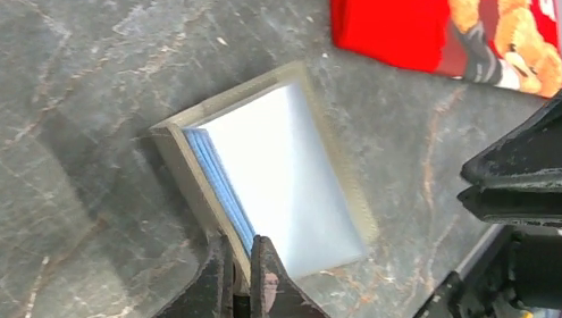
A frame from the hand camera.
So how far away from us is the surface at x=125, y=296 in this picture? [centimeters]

Its depth is about 21.3 cm.

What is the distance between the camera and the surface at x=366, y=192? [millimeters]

Approximately 332 mm.

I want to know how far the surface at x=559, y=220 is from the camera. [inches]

Approximately 6.5 in.

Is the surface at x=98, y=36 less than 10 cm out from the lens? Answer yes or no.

no

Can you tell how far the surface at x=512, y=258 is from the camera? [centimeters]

42.3 cm, roughly.

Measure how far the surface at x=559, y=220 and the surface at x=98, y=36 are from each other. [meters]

Estimated: 0.197 m.

